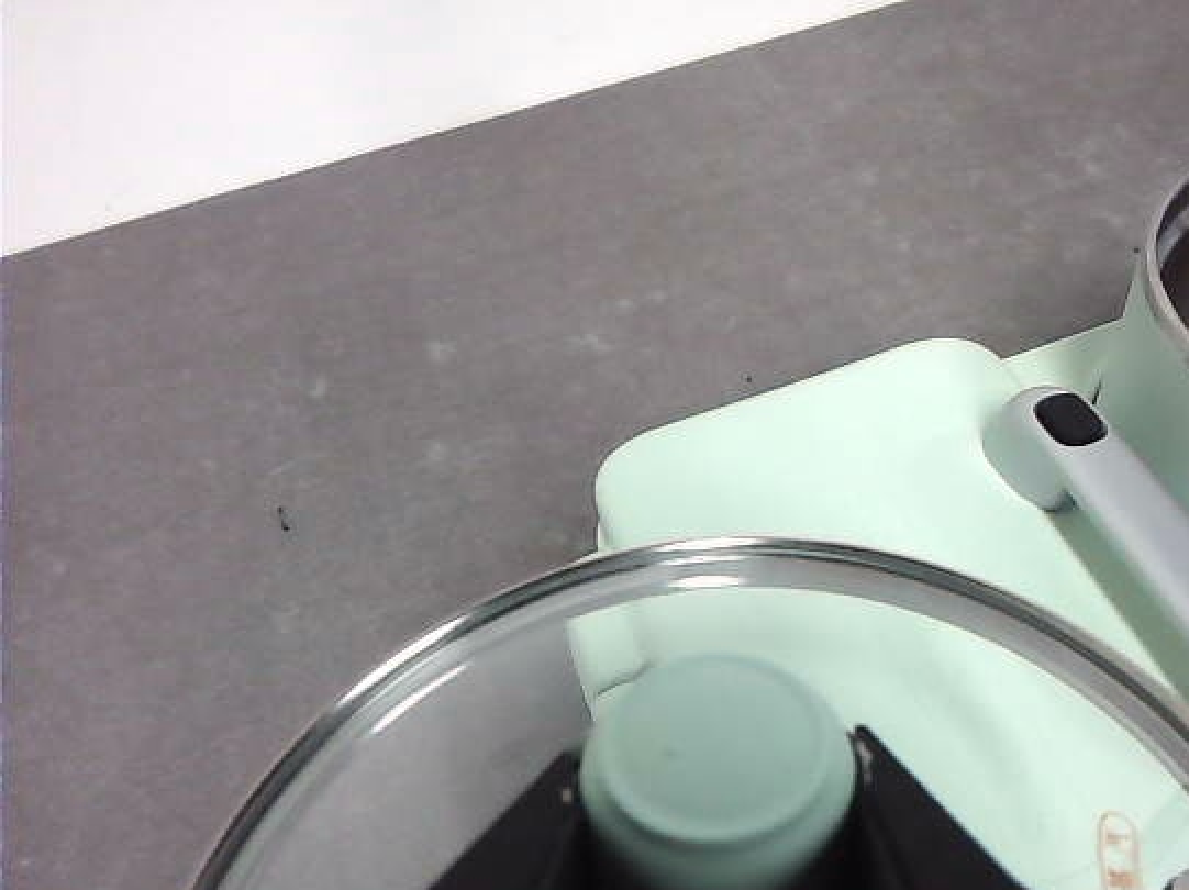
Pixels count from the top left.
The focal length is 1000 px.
Prompt: Picture this frame reflected across its horizontal center line. On which side of the lid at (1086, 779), left or right, does the mint-green knob land?
Response: Left

Prompt: To help someone find the lid, should I tell them to look right of the mint-green knob in the image?
Response: Yes

